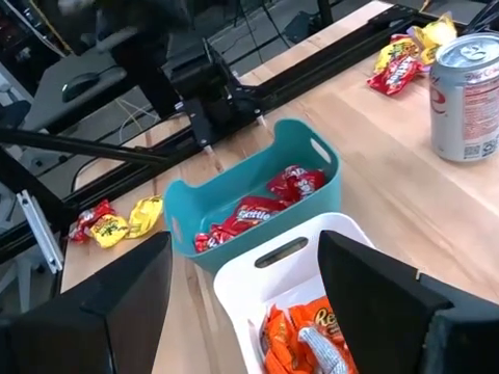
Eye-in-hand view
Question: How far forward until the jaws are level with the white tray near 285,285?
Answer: Roughly 19.8 centimeters

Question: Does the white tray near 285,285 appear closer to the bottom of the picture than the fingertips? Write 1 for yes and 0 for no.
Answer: 1

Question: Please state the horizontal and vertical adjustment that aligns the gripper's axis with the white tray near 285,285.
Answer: 5.8 centimeters to the right; 16.4 centimeters down

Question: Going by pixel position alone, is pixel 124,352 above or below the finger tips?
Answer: Below

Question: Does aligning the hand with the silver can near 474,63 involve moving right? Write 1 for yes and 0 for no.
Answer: 1

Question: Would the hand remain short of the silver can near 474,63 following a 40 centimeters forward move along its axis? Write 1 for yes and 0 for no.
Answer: 0

